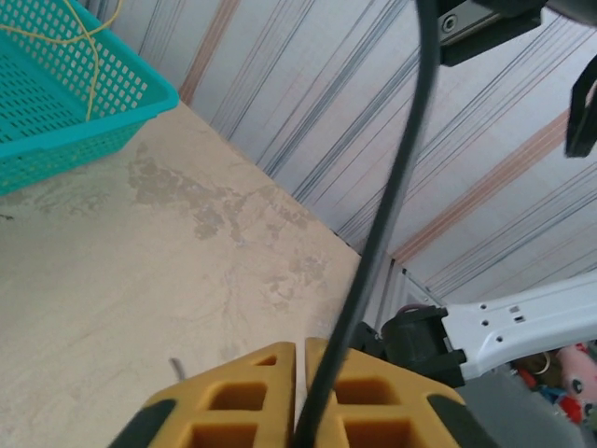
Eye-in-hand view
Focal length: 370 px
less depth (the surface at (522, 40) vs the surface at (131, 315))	surface at (131, 315)
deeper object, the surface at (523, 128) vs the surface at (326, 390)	surface at (523, 128)
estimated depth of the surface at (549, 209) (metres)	0.578
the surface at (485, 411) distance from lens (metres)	0.547
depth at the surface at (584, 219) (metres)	0.568
